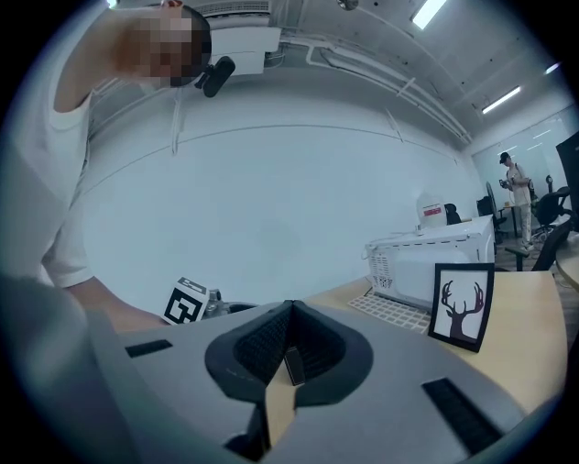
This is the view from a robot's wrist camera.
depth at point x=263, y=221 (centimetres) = 96.1
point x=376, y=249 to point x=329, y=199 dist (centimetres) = 63.8
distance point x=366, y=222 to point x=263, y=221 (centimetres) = 86.0
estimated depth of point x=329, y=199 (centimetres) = 106.1
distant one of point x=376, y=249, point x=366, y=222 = point x=366, y=222
